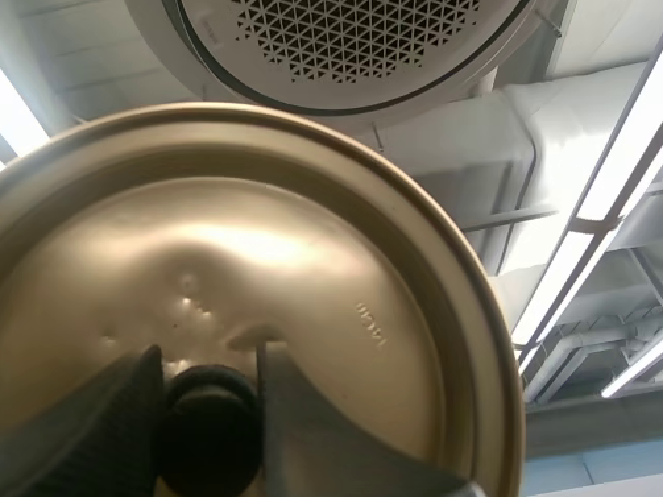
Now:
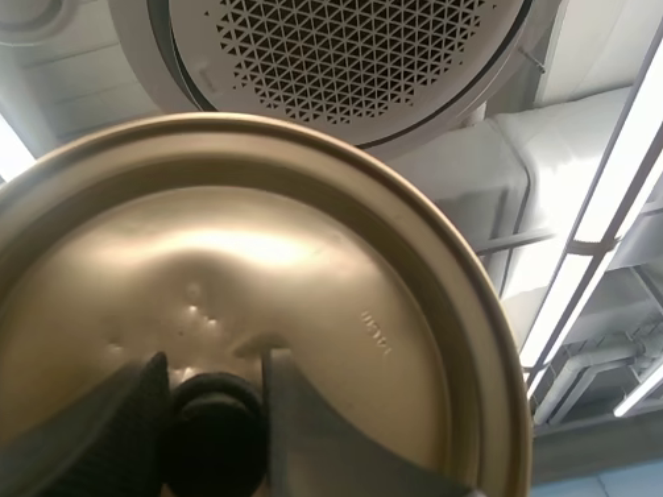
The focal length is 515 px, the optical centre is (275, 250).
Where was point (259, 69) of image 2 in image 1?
[263, 20]
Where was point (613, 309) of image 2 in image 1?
[609, 291]
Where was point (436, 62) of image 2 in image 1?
[449, 21]
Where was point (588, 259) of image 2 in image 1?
[589, 237]
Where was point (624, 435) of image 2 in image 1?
[609, 416]
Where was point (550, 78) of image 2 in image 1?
[564, 46]
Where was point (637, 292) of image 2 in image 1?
[634, 275]
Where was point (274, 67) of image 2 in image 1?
[280, 19]
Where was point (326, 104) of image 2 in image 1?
[331, 62]
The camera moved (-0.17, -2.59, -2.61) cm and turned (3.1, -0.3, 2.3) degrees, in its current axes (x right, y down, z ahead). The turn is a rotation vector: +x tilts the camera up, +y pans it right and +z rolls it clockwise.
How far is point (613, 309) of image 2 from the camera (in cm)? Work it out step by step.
In image 1: (609, 291)
Lens distortion: small
Corrected for the turn = (609, 291) rotated by (-3.1, 0.3, -2.3) degrees = (617, 306)
Shift in x = 617 - 613 = 4 px, too small to triangulate
Depth by eye ≈ 322.1 cm
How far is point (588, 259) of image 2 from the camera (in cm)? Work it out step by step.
In image 1: (589, 237)
Lens distortion: small
Corrected for the turn = (589, 237) rotated by (-3.1, 0.3, -2.3) degrees = (592, 252)
Shift in y = 252 - 259 = -7 px, too small to triangulate
Depth by eye ≈ 196.2 cm
